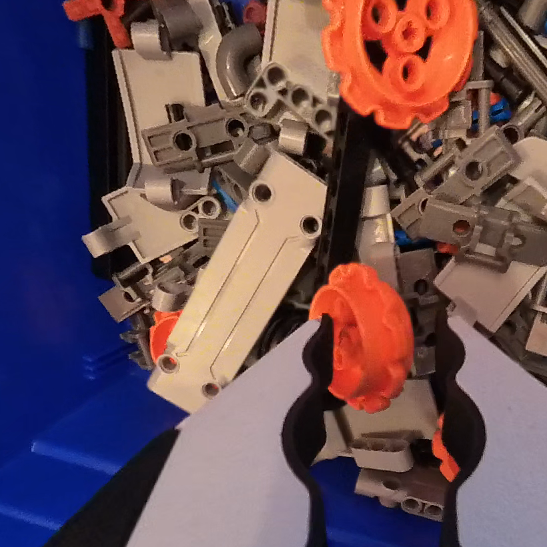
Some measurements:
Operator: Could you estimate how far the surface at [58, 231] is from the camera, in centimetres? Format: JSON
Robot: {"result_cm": 19.5}
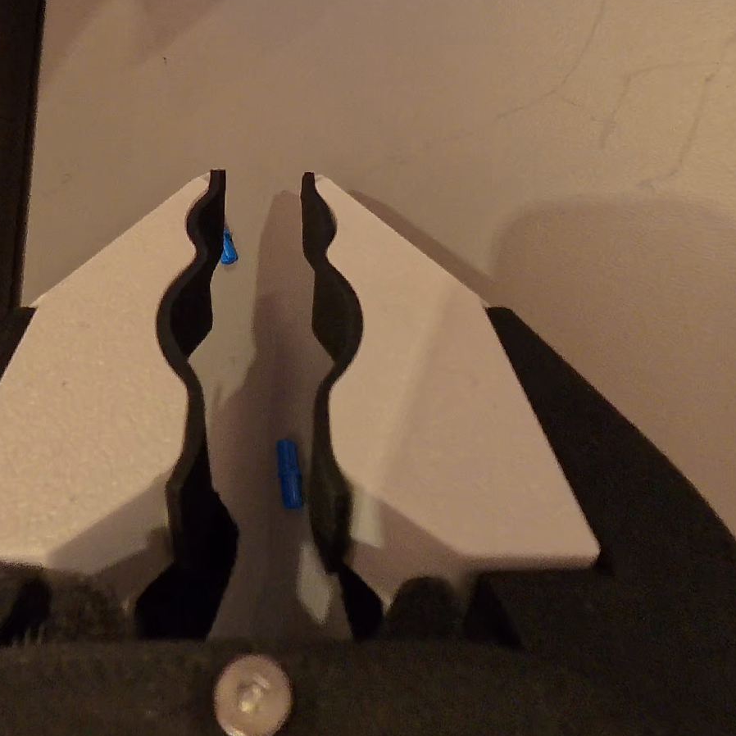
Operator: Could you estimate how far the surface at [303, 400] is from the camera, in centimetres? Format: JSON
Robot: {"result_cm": 17.0}
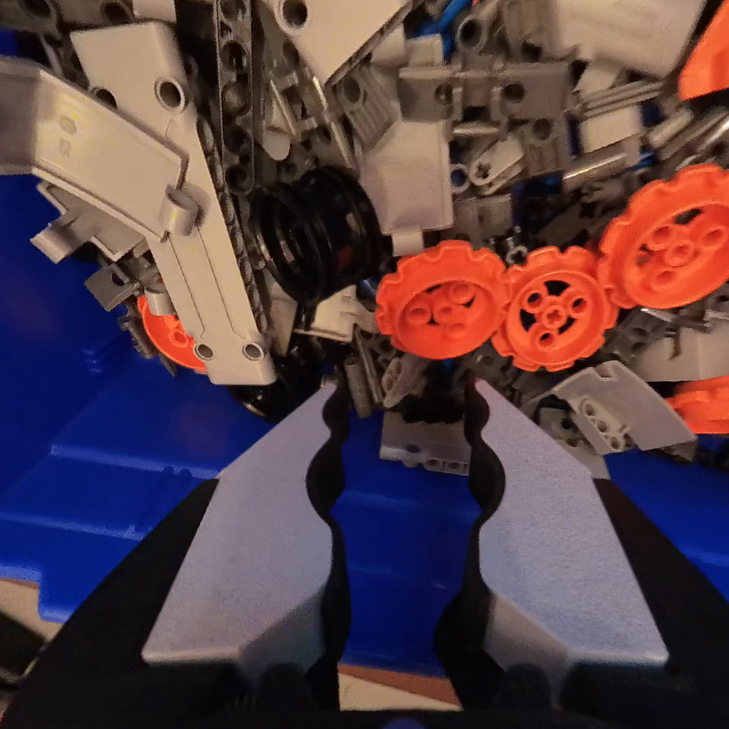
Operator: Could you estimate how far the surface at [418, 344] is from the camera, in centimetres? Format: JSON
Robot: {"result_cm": 14.0}
